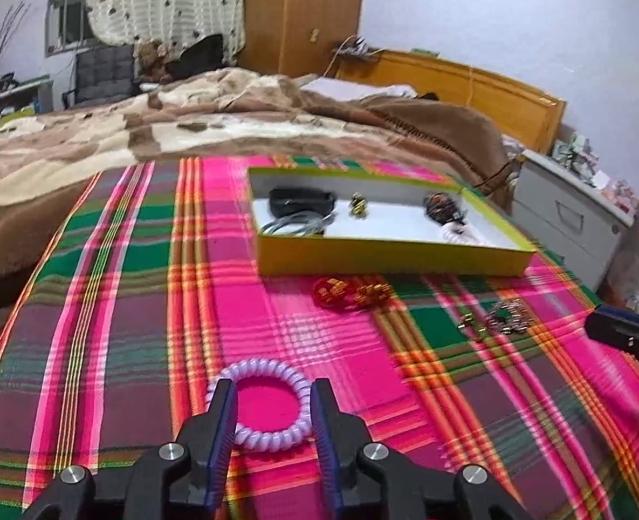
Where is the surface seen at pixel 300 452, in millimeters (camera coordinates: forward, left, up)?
(132, 7, -86)

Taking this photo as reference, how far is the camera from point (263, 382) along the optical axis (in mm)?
160

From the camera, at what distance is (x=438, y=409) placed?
0.536 ft

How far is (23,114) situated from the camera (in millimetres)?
1330

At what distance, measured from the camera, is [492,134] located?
2.907 ft

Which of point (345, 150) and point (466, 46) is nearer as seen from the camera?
point (345, 150)

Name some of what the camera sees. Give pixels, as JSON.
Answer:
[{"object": "lilac coil hair tie", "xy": [265, 405]}]

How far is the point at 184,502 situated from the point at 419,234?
322 millimetres

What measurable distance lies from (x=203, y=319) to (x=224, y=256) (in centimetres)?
7.1

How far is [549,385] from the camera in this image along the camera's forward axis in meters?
0.19

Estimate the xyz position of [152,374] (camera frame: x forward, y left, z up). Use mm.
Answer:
(149, 86, -58)

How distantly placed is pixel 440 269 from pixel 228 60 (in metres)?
2.68

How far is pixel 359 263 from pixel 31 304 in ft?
0.80

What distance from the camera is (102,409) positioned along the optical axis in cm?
12.4

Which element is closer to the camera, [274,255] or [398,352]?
[398,352]

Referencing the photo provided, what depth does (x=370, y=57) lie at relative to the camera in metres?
1.75

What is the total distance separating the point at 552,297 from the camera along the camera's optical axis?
29.6cm

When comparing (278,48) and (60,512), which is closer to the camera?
(60,512)
